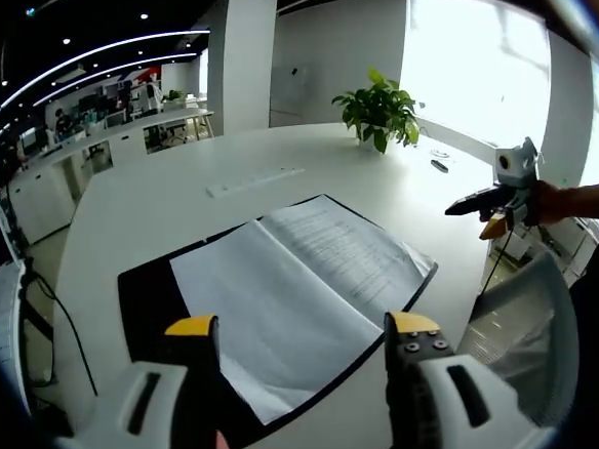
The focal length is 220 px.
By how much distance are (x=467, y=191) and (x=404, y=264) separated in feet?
2.02

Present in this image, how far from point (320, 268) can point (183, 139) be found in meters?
4.22

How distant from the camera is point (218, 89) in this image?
225.6cm

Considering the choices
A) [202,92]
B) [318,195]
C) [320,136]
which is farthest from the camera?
[202,92]

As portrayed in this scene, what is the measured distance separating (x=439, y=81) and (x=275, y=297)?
2571 mm

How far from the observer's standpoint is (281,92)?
10.113 ft

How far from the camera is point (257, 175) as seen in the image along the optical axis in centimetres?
60.3

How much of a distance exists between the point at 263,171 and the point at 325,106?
262.0 cm

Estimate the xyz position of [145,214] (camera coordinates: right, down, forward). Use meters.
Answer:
(-0.367, -0.020, 0.419)

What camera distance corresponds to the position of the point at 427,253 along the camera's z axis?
36.9 cm

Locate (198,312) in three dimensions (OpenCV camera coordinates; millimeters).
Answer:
(-135, 119, 251)

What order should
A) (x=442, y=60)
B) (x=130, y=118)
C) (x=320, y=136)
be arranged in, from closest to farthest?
(x=320, y=136) < (x=442, y=60) < (x=130, y=118)

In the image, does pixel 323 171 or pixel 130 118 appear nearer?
pixel 323 171

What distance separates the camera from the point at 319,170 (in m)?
0.66

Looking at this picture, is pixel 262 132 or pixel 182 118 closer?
pixel 262 132

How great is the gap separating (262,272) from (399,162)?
29.93 inches

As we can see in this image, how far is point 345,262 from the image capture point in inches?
13.08

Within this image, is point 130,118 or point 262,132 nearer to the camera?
point 262,132

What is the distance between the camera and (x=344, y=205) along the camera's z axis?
1.613 ft

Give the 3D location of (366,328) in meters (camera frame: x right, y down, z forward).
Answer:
(0.085, 0.133, 0.243)

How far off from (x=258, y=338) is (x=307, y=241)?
185 mm

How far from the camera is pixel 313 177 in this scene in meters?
0.61

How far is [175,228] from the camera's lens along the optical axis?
1.279 feet
